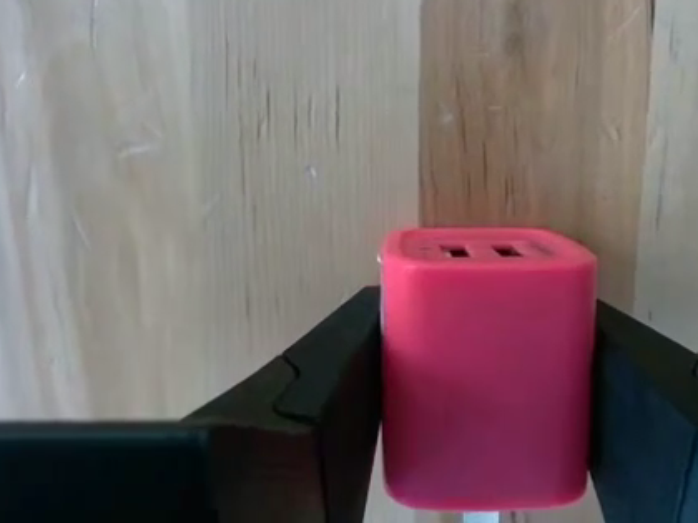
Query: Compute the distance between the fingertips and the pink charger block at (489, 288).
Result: roughly 3.5cm
